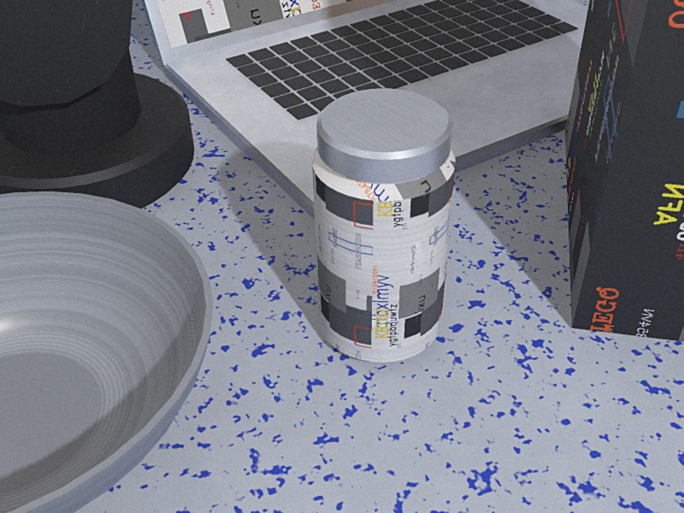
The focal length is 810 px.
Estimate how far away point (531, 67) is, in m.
0.604
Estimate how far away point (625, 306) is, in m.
0.392
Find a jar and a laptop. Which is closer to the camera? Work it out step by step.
Jar: at (382, 221), depth ≈ 33.1 cm
Laptop: at (367, 45), depth ≈ 63.6 cm
Compare the depths: 33.1 < 63.6
Closer to the camera: jar
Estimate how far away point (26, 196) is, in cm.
40.1
